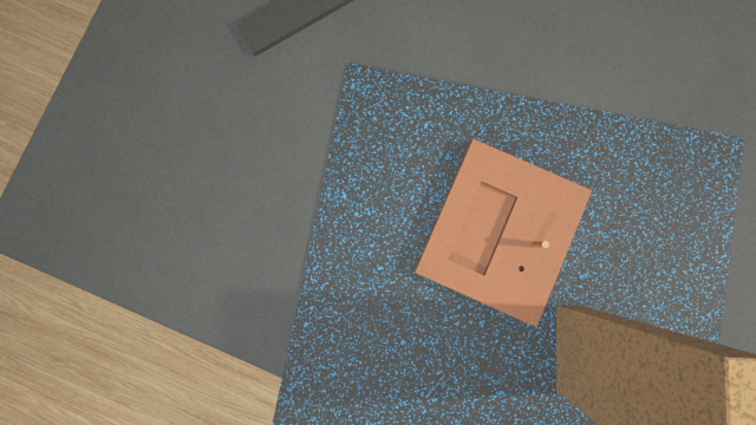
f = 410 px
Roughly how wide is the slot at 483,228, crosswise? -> 29 mm
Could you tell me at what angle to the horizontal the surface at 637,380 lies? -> 90°
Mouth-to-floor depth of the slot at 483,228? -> 5 mm
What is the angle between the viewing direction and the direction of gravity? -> 5°
